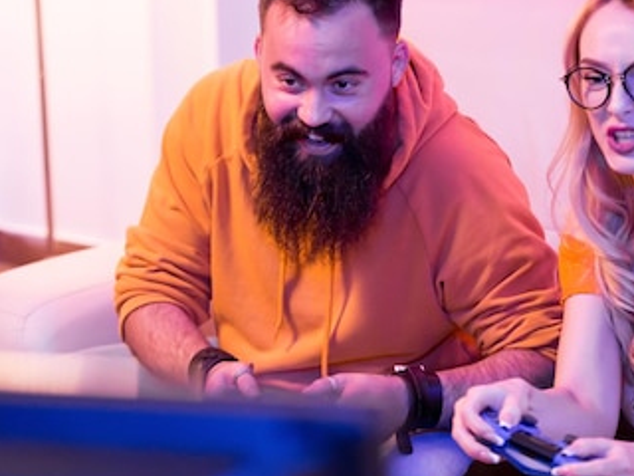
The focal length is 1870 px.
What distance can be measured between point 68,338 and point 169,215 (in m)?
0.25

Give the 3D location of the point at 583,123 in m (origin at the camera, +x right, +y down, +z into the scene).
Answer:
(0.32, -0.14, 2.24)

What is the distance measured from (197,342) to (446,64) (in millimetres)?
617

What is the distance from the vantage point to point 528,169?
274 cm

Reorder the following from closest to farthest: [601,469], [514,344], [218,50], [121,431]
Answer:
[121,431] < [601,469] < [514,344] < [218,50]

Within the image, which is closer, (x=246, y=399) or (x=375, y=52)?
(x=246, y=399)

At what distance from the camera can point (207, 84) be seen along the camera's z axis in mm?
2633

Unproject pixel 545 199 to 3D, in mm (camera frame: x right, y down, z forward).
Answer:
(336, -57, 2736)

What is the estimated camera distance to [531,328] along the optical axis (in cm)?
236

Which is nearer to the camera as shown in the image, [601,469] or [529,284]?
[601,469]

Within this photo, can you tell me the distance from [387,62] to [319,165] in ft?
0.52

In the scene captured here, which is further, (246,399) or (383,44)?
(383,44)

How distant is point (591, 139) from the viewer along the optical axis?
225cm

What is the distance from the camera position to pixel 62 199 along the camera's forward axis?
15.9 ft

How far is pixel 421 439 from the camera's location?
7.56 feet

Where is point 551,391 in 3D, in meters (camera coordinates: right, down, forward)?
(0.27, 0.18, 2.17)

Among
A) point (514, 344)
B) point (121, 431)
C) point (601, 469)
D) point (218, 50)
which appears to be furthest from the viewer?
point (218, 50)

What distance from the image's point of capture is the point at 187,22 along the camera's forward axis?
175 inches

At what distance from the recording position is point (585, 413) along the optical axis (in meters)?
2.18

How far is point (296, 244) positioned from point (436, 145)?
227mm

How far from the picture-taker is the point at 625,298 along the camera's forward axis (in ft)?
7.19

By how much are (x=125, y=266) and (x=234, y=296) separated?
188mm

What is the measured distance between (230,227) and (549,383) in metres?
0.49
